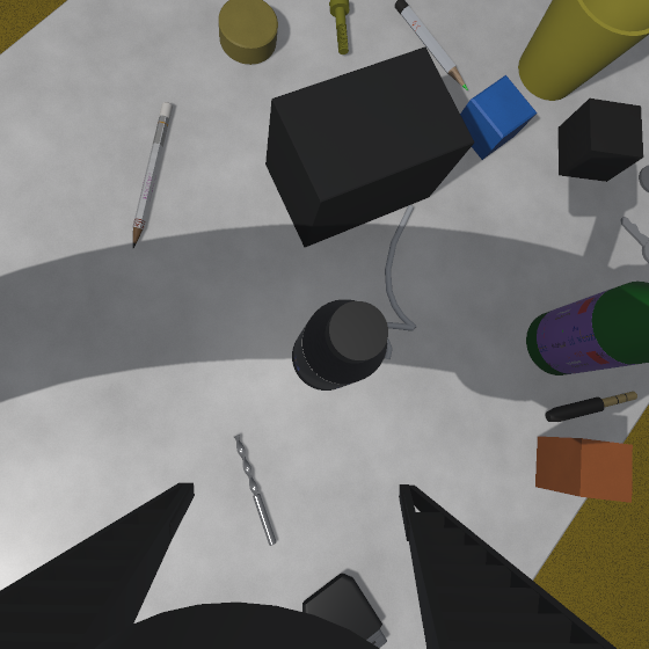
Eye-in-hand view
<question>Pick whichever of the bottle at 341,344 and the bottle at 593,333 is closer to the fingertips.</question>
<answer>It's the bottle at 341,344.</answer>
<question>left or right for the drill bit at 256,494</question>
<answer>Left, judging by the image.</answer>
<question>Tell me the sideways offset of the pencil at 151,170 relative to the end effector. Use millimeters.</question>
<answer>119 mm left or so.</answer>
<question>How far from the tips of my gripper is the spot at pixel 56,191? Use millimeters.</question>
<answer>The fingertips are 306 mm from the spot at pixel 56,191.</answer>
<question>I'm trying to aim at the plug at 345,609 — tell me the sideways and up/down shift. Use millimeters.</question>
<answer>I'd say 16 mm right and 166 mm down.</answer>
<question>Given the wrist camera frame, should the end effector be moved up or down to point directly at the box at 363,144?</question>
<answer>Needs to go up.</answer>
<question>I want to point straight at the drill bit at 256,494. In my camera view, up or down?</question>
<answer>Down, in the camera frame.</answer>
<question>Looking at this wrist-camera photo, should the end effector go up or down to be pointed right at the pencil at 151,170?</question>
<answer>Go up.</answer>
